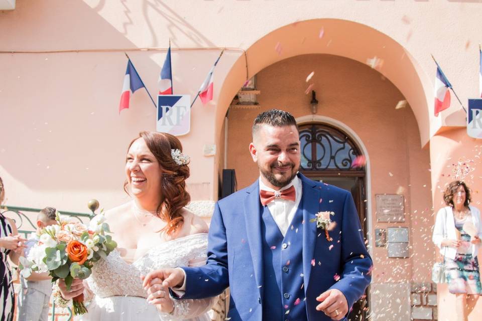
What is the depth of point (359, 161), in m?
9.57
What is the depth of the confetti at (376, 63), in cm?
838.3
